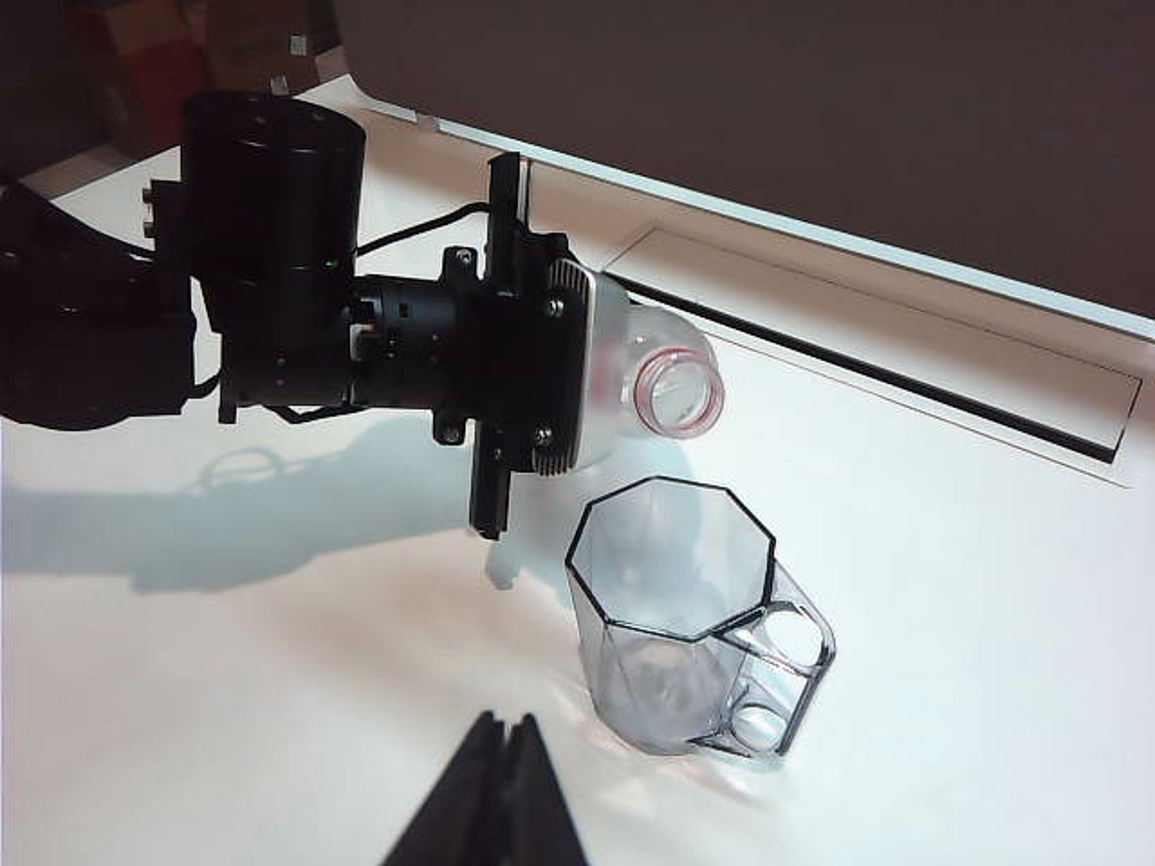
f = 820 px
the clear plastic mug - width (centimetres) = 9.0
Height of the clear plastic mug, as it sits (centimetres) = 10.4
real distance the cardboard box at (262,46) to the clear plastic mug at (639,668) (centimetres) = 290.1
